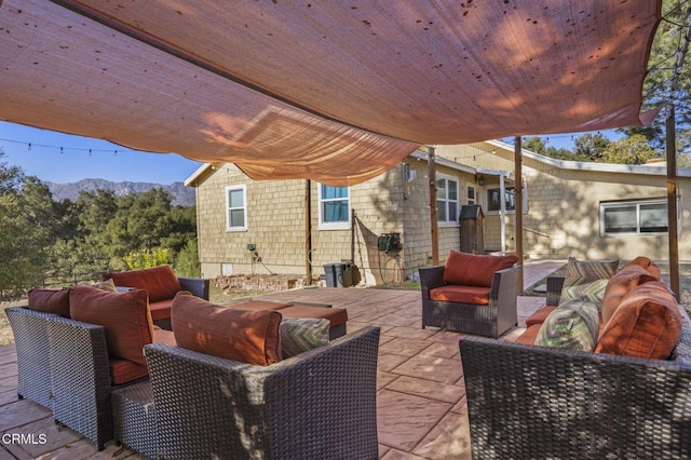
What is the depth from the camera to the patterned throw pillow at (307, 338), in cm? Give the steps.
Edges: (279, 338), (329, 338)
True span across the line of sight: about 23.7 cm
Span in pixels = 329 - 279 = 50 px
Focal length: about 410 px
Distance from the camera = focal length * true span / span in pixels = 410 * 23.7 / 50 = 194.3 cm
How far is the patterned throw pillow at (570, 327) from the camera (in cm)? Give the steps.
Edges: (538, 330), (598, 330)
True span across the line of sight: about 27.0 cm
Span in pixels = 598 - 538 = 60 px
Distance from the camera = focal length * true span / span in pixels = 410 * 27.0 / 60 = 184.5 cm
